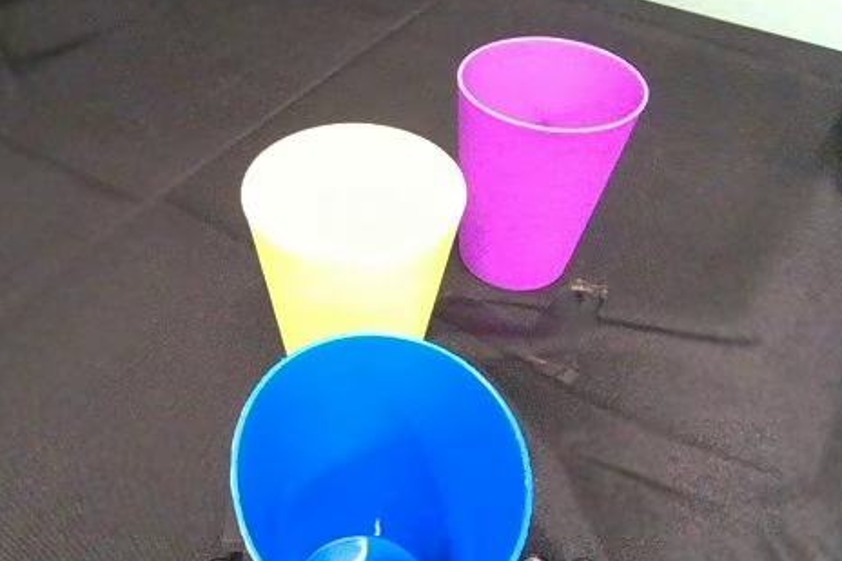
estimated depth of the purple cup seen at (548,157): 23.1 cm
the purple cup seen at (548,157) width: 5.6 cm
Euclidean distance the blue cup seen at (378,498) to the purple cup seen at (548,157): 12.2 cm
the purple cup seen at (548,157) max extent: 9.3 cm
